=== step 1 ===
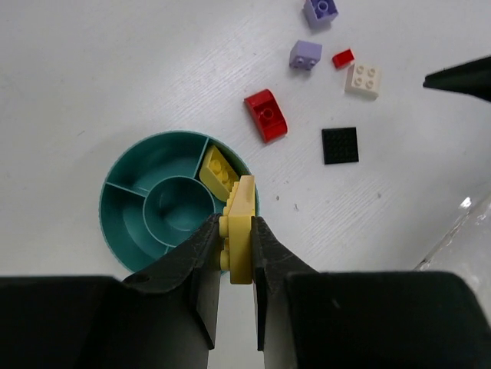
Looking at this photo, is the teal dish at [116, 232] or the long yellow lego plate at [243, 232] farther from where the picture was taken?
teal dish
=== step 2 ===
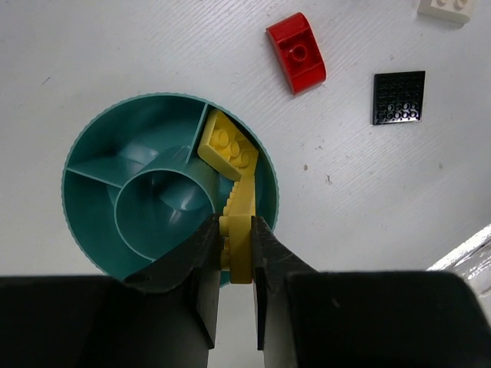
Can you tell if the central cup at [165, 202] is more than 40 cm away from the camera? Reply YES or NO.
NO
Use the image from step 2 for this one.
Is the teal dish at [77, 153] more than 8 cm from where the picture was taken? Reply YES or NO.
YES
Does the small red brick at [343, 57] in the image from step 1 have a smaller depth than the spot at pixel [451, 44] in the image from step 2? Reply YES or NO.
NO
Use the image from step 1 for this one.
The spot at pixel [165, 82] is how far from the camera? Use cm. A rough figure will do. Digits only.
37
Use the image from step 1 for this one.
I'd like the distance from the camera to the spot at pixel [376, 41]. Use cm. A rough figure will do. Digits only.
41
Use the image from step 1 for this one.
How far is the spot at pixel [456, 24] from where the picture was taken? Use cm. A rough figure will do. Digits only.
43
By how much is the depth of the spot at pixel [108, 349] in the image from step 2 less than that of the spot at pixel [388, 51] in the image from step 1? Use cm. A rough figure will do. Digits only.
38
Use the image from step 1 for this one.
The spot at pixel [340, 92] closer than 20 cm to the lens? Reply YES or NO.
NO
